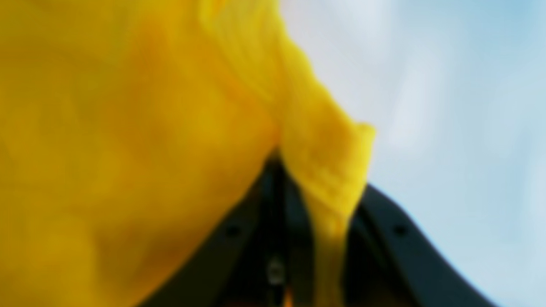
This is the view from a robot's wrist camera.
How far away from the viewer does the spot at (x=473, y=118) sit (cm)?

12.6

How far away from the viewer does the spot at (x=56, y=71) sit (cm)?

13.9

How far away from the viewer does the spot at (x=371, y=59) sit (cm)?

13.7

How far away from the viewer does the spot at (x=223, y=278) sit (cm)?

7.0

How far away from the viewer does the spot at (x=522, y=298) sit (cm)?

11.4

